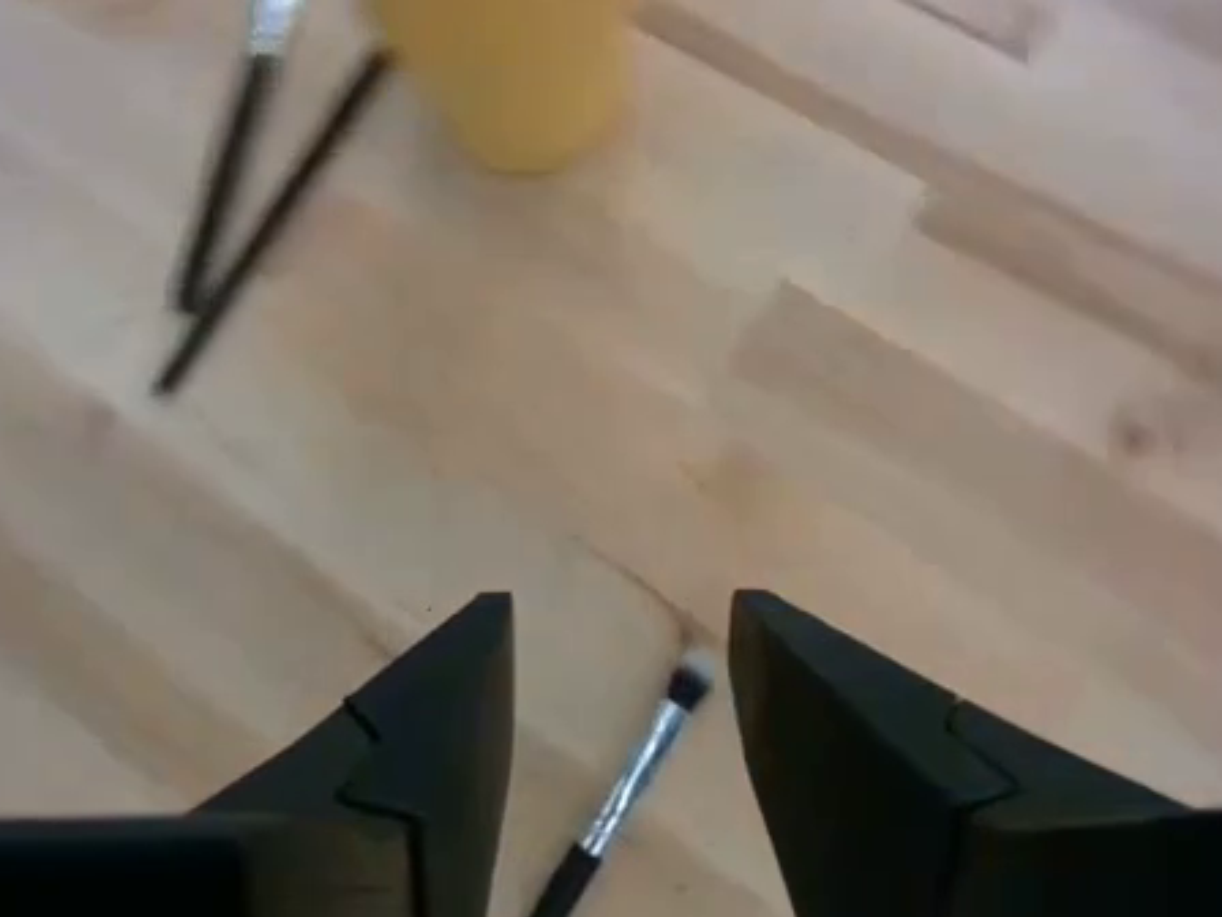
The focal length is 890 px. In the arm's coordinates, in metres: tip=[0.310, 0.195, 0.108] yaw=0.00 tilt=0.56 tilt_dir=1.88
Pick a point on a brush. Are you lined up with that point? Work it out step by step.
Brush: at (691, 678)
Where the gripper would land: (685, 635)
Offset right in the image ≈ 0.001 m
Offset up in the image ≈ -0.011 m
Image right, in the arm's axes = (cos(yaw), sin(yaw)) = (cos(0.00), sin(0.00)) = (1.000, 0.000)
Image up, in the arm's axes = (-sin(yaw), cos(yaw)) = (0.000, 1.000)
Move = offset right × image right + offset up × image up = 0.001 × (1.000, 0.000) + (-0.011) × (0.000, 1.000) = (0.001, -0.011) m
Target = tip + move = (0.310, 0.195) + (0.001, -0.011) = (0.311, 0.184) m
Distance to move = √(0.001² + (-0.011)²) = 0.011 m
Lined up (within 0.02 m)? 0.011 < 0.02, so yes
